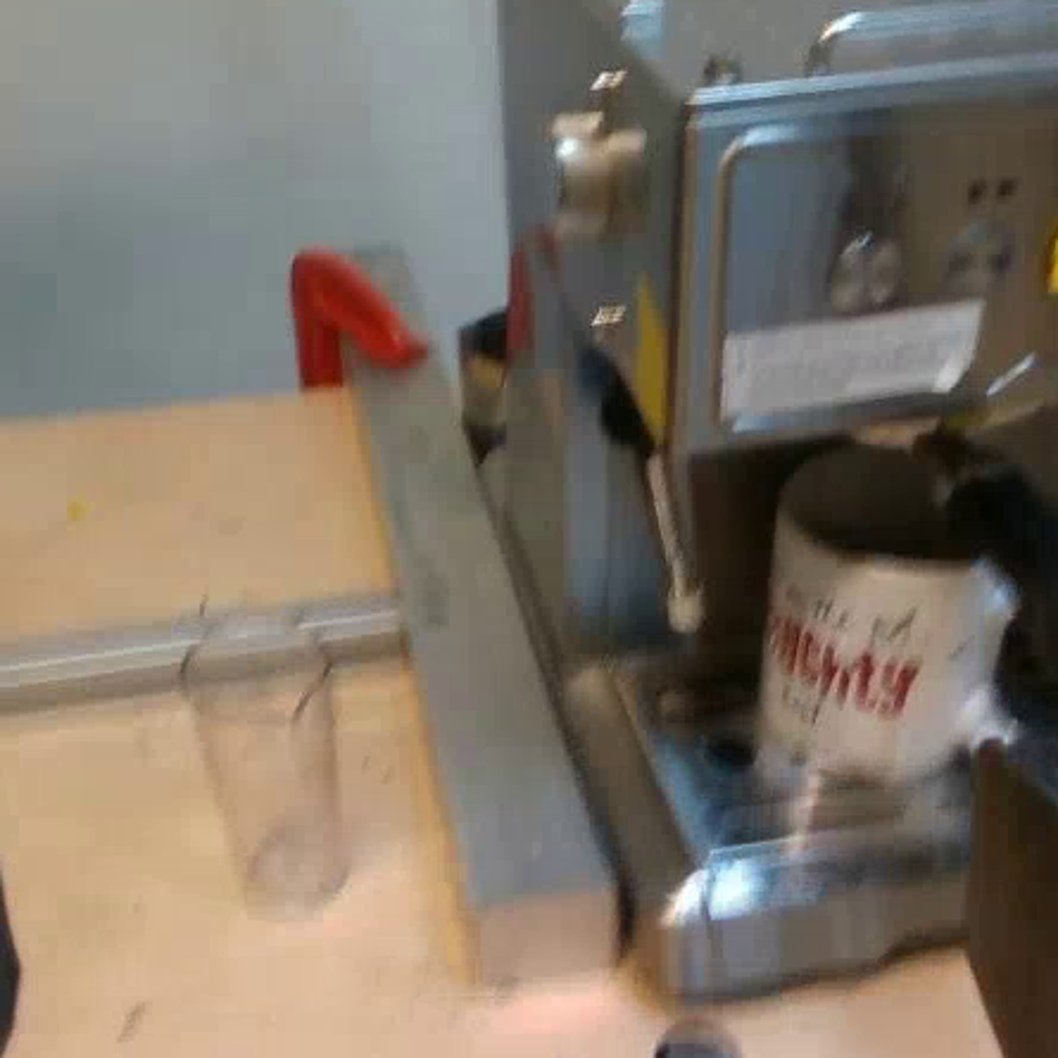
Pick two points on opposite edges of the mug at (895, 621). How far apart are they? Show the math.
Physical size ≈ 7.7 cm
Endpoints: (768, 608), (1004, 633)
Apparent size = √((1004 − 768)² + (633 − 608)²) = 237 px
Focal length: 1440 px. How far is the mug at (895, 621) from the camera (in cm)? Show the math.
Depth = focal length × physical size ÷ apparent size = 1440 × 7.7 ÷ 237 = 46.8 cm
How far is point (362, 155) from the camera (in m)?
1.10
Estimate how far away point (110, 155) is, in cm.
107.9
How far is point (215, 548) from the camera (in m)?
0.73
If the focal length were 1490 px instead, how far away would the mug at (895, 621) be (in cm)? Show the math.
Depth = focal length × physical size ÷ apparent size = 1490 × 7.7 ÷ 237 = 48.4 cm
